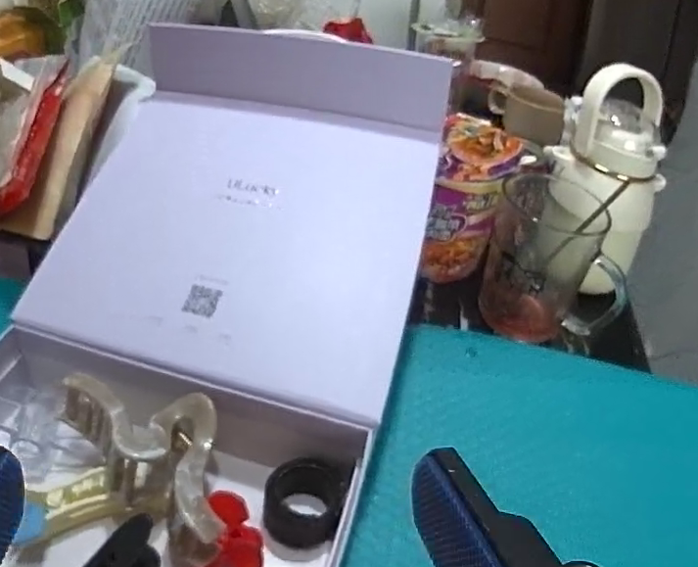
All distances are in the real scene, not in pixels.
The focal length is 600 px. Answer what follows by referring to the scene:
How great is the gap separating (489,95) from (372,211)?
514 mm

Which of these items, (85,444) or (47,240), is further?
(47,240)

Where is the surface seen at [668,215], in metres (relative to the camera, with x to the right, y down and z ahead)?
(0.463, -0.094, 0.775)

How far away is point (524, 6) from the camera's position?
3.43 metres

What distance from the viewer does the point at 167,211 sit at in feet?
1.20

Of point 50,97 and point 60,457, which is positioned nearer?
point 60,457

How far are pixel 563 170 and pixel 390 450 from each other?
0.28 meters

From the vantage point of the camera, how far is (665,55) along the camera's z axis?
2.59 metres

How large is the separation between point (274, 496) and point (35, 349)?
168mm

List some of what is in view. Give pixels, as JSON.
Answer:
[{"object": "black ring", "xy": [310, 496]}, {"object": "glass mug", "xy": [543, 258]}, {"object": "blue fishbone clip", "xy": [34, 523]}]

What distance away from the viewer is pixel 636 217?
45.9cm

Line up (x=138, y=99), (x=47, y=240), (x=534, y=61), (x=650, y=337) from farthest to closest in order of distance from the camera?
(x=534, y=61) > (x=650, y=337) > (x=138, y=99) > (x=47, y=240)

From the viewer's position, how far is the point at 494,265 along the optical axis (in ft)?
1.47

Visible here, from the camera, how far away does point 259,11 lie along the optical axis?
63.8cm

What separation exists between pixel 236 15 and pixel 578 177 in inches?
13.84

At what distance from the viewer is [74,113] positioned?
405 mm

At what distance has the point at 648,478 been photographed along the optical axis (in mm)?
342

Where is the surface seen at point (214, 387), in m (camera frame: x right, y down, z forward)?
(-0.069, 0.054, 0.304)
